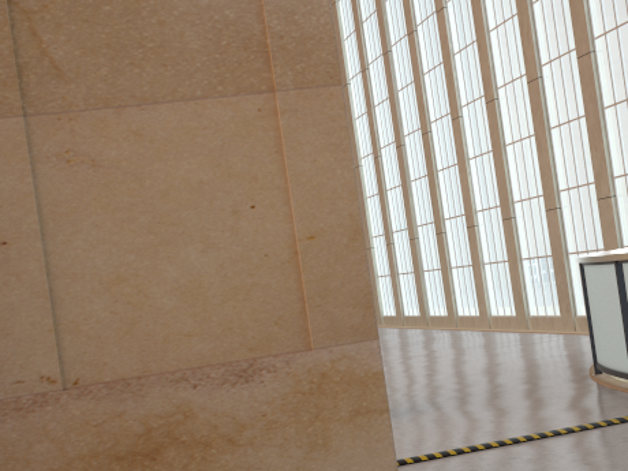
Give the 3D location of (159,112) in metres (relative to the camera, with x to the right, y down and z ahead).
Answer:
(-1.19, -0.95, 9.49)

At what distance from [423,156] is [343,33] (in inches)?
417

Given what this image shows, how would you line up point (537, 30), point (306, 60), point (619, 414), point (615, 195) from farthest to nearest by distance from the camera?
point (537, 30) > point (615, 195) > point (619, 414) > point (306, 60)

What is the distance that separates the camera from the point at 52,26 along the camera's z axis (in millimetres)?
9363

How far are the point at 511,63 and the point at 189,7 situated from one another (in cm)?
2532

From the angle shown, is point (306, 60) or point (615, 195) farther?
point (615, 195)

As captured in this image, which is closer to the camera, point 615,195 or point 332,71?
point 332,71

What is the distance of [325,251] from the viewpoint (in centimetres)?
965

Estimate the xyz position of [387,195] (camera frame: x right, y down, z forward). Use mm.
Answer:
(2912, -1566, 47917)

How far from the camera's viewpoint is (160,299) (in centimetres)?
939

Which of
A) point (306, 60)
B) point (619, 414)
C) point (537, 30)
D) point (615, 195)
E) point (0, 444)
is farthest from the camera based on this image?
point (537, 30)

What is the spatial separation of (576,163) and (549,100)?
2.14m

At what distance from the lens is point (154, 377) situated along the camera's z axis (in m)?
9.32

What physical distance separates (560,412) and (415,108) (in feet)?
96.6

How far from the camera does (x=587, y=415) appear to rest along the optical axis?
1365cm

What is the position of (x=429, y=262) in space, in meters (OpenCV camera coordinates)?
(4.20, 0.99, 43.76)

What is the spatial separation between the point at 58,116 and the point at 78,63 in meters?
0.44

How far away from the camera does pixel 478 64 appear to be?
36395mm

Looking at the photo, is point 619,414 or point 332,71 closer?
point 332,71

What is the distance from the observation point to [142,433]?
927 cm

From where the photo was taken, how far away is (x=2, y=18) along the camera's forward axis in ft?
30.4

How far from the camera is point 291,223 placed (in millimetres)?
9639

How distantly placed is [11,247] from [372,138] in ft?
131
